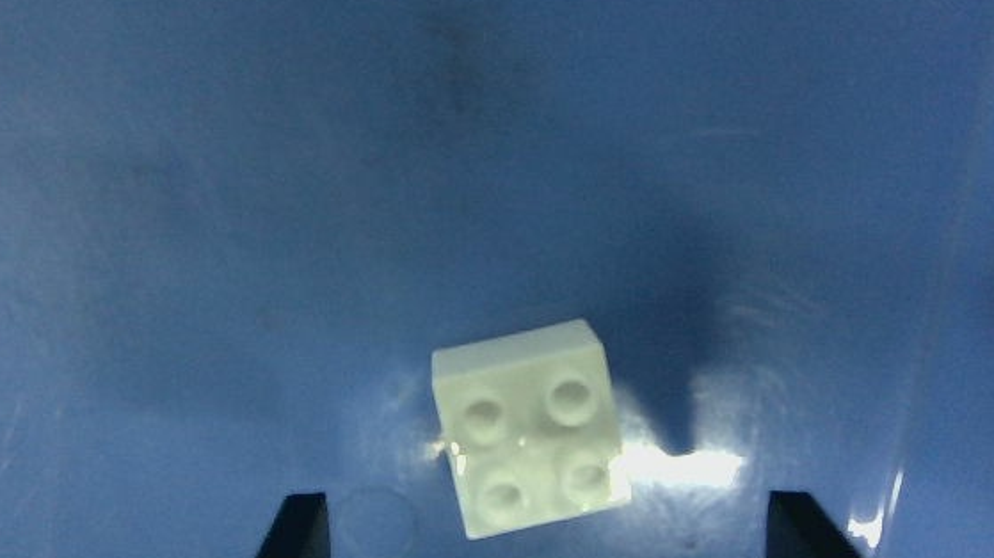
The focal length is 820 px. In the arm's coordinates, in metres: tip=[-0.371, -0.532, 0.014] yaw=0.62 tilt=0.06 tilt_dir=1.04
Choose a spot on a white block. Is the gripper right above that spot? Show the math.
White block: pixel (534, 429)
Spot straight below the gripper: (552, 513)
Offset right in the picture: about -0.004 m
Offset up in the picture: about 0.019 m
Picture right, in the arm's axes = (cos(yaw), sin(yaw)) = (cos(0.62), sin(0.62)) = (0.814, 0.581)
Picture up, in the arm's axes = (-sin(yaw), cos(yaw)) = (-0.581, 0.814)
Move = offset right * picture right + offset up * picture up = -0.004 * (0.814, 0.581) + 0.019 * (-0.581, 0.814) = (-0.014, 0.013) m
Target = tip + move = (-0.371, -0.532) + (-0.014, 0.013) = (-0.385, -0.519) m
Distance to move = sqrt((-0.014)^2 + 0.013^2) = 0.019 m
Lined up (within 0.02 m)? 0.019 < 0.02, so yes
